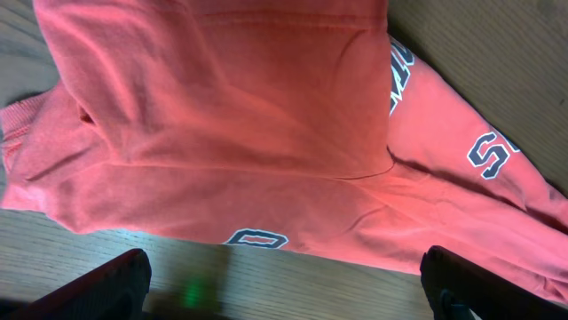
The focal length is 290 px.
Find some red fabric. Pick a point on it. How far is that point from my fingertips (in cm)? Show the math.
Where the fingertips would meet: at (283, 263), depth ≈ 9.5 cm
Red fabric: at (208, 134), depth ≈ 18.6 cm
Forward = object depth − fingertip depth = 18.6 − 9.5 = 9.1 cm
Right of the fingertips ≈ -4.9 cm
Down from the fingertips ≈ -5.1 cm
Straight-line distance = √(forward² + right² + down²) = √(9.1² + (-4.9)² + (-5.1)²) = 11.5 cm
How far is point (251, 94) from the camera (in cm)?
18.2
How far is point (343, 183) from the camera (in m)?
0.230
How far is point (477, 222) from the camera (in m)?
0.284
